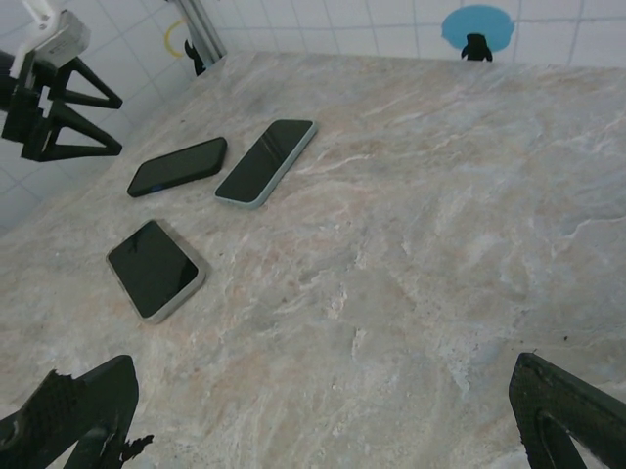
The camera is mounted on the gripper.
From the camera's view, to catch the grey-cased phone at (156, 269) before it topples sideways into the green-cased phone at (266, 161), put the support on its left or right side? right
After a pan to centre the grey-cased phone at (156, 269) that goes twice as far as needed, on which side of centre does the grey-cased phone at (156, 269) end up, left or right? right
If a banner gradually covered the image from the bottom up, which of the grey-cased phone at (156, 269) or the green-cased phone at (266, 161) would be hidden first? the grey-cased phone
